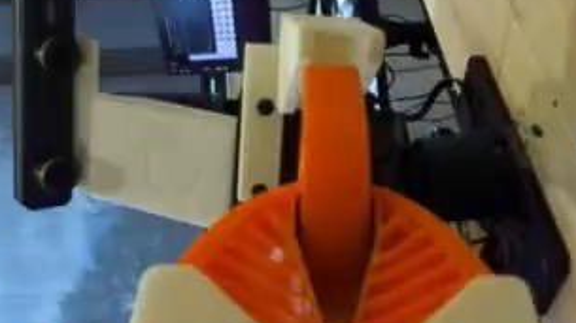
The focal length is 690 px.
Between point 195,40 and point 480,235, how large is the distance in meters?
1.852

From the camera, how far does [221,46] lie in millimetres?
2273

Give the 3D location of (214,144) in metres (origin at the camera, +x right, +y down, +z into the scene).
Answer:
(-0.036, -0.008, 0.342)

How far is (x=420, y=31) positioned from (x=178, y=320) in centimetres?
89.2

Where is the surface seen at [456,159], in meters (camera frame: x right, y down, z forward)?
(0.115, -0.001, 0.468)

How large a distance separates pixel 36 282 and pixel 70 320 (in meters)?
0.212

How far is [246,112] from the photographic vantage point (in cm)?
32.2

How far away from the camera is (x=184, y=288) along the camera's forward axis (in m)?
0.153

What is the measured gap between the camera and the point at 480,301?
0.473 feet

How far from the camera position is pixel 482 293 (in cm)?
14.7

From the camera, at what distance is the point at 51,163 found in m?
0.364

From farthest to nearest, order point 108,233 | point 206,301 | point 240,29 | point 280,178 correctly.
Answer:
point 108,233
point 240,29
point 280,178
point 206,301

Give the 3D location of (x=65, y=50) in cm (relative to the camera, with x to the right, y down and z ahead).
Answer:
(-11.4, -5.7, 36.0)

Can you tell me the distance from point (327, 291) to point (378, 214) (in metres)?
0.024

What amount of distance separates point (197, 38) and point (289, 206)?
2.136 metres

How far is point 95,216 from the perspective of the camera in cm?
282.3

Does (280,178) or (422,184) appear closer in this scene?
(280,178)

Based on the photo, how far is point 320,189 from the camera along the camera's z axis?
0.591 ft

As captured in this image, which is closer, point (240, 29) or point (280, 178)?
point (280, 178)

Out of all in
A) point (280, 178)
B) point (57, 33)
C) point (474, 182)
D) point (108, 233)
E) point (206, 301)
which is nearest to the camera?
point (206, 301)

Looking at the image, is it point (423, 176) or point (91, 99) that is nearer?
point (91, 99)

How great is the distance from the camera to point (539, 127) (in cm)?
43.9

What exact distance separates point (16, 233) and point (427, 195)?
2.601 metres
